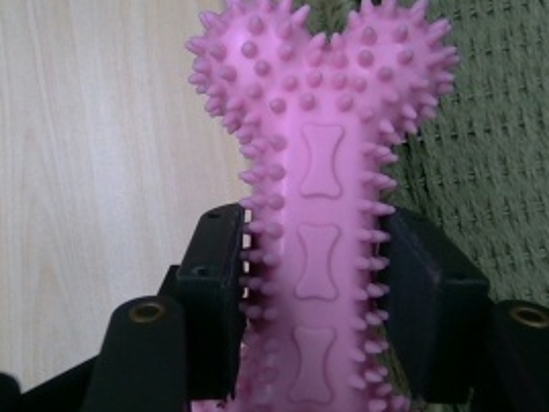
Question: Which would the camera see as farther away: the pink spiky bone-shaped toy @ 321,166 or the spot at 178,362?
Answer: the pink spiky bone-shaped toy @ 321,166

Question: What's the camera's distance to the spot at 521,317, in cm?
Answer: approximately 6.6 cm

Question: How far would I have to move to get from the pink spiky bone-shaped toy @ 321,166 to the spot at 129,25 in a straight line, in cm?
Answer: approximately 24.8 cm

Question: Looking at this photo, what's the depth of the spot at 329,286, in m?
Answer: approximately 0.078 m

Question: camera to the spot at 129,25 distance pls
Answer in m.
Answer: approximately 0.279 m

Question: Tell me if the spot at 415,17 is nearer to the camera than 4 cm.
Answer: no

